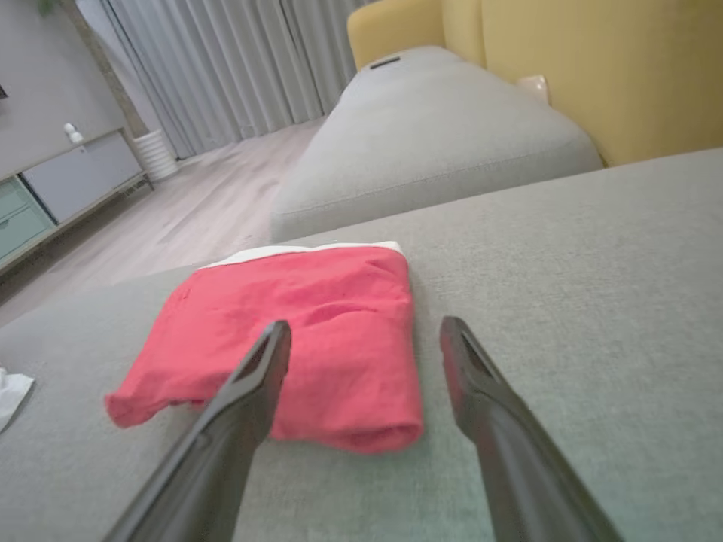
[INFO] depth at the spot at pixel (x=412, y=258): 30.3 centimeters
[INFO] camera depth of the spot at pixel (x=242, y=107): 373.2 centimeters
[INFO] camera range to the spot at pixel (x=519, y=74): 99.7 centimeters
